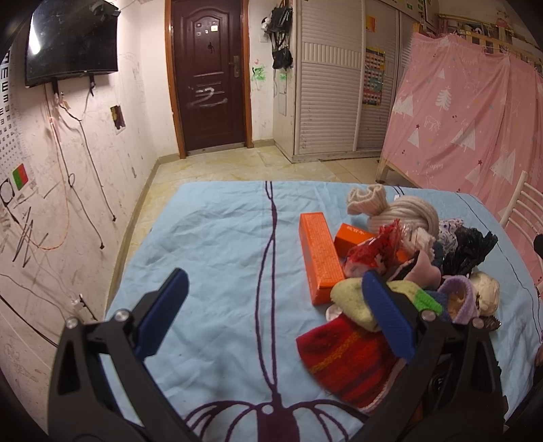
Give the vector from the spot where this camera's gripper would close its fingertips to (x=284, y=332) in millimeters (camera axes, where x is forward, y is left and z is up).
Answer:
(4, -7, -50)

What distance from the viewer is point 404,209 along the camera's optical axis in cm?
16.4

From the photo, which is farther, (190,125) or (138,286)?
(190,125)

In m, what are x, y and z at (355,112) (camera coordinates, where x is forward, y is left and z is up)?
(1.910, -0.849, 1.087)

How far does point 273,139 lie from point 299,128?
26.42 inches

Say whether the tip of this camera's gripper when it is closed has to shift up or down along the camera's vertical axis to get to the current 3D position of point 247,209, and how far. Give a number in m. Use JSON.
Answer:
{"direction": "up", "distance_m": 0.041}

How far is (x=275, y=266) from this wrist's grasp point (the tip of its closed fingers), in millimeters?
56

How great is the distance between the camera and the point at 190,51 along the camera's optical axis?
1.581 metres

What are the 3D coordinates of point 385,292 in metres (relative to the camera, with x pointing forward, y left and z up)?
(0.084, -0.052, -0.037)

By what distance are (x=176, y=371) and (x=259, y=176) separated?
1827 mm

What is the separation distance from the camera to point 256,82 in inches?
78.59

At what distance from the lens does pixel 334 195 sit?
0.901ft

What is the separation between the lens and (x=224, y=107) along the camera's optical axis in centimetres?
211.1

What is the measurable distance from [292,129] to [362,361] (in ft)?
6.633

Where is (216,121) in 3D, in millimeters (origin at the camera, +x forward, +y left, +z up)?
(2178, 678, 1079)

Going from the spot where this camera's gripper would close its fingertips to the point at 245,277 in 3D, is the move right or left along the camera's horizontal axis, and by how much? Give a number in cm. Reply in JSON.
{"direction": "left", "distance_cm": 2.5}

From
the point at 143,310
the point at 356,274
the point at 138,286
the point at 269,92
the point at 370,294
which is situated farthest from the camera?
the point at 269,92

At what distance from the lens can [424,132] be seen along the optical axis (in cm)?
119.6

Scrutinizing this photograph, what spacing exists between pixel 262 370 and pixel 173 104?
7.998ft

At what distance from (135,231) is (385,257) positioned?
1598 millimetres

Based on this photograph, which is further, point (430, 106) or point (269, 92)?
point (269, 92)

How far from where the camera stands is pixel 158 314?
0.072 m

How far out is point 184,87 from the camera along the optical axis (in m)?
1.818

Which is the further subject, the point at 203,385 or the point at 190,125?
the point at 190,125

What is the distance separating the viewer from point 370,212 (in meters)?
0.188

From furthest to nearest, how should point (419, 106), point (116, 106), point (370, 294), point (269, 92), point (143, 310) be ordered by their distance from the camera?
point (269, 92) > point (419, 106) > point (116, 106) > point (370, 294) > point (143, 310)

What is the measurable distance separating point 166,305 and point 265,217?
6.53 inches
